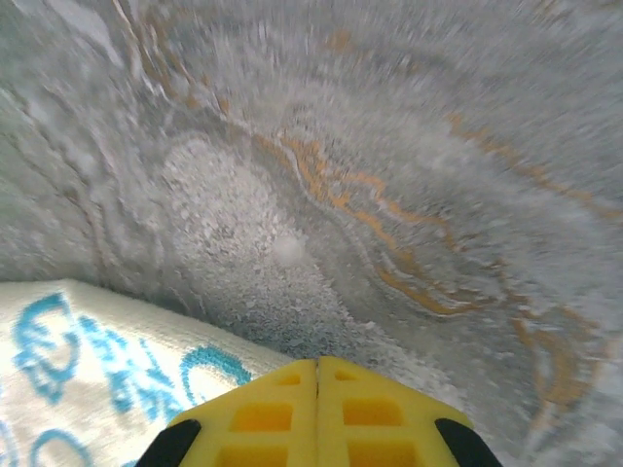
- The pale towel at (97,360) is less than 300 mm from camera, true? Reply YES or NO.
- YES
- The spot at pixel (509,64) is less than 56 mm from camera, true? Reply YES or NO.
- NO
- The spot at pixel (10,324) is less than 130 mm from camera, true? Reply YES or NO.
- NO
- The spot at pixel (603,50) is less than 230 mm from camera, true? Reply YES or NO.
- YES
- The spot at pixel (402,241) is less than 240 mm from camera, true? Reply YES or NO.
- YES
- The spot at pixel (52,398) is less than 90 mm from camera, true? Reply YES or NO.
- NO
- Measure the straight-line distance from the spot at pixel (52,398) to the pale towel at (97,360).
- 44 mm
